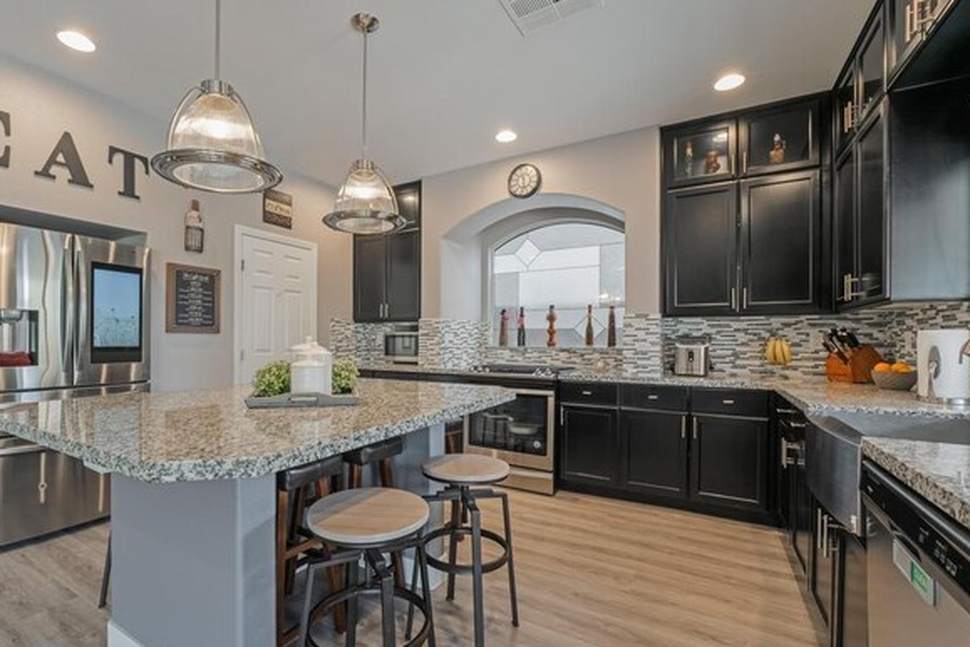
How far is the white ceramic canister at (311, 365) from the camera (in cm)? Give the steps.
Edges: (309, 335), (309, 395)
Physical size: about 23.3 cm
Apparent size = 395 - 335 = 60 px
Focal length: about 490 px
Depth = focal length * physical size / apparent size = 490 * 23.3 / 60 = 190.3 cm
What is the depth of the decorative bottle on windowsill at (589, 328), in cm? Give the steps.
Edges: (589, 304), (588, 346)
Physical size: about 38.3 cm
Apparent size = sqrt((589 - 588)^2 + (346 - 304)^2) = 42 px
Depth = focal length * physical size / apparent size = 490 * 38.3 / 42 = 446.8 cm
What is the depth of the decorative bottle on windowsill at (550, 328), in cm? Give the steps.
Edges: (551, 304), (551, 347)
Physical size: about 40.6 cm
Apparent size = 347 - 304 = 43 px
Depth = focal length * physical size / apparent size = 490 * 40.6 / 43 = 462.7 cm
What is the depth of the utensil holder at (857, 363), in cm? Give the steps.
Edges: (824, 360), (883, 360)
Physical size: about 34.2 cm
Apparent size = 883 - 824 = 59 px
Depth = focal length * physical size / apparent size = 490 * 34.2 / 59 = 284.0 cm
